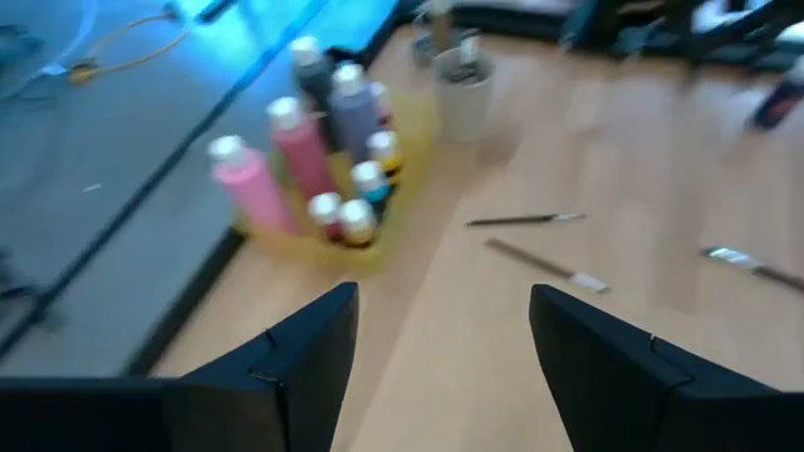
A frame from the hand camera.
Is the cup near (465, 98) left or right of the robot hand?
right

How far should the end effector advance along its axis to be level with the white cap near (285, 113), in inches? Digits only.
13.1

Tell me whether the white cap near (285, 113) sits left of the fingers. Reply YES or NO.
YES

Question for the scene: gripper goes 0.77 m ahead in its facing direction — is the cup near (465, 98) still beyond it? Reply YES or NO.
NO

